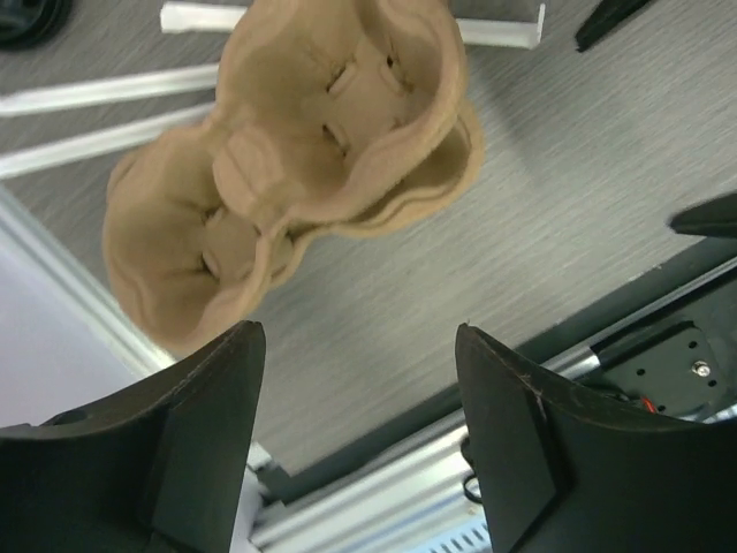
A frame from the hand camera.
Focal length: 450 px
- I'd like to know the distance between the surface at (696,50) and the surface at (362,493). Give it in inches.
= 15.7
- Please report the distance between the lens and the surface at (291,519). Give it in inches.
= 15.8
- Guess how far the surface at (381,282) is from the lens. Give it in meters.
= 0.319
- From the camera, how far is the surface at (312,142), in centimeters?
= 23.1
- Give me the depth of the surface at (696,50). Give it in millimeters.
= 263
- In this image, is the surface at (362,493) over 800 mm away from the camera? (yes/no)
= no
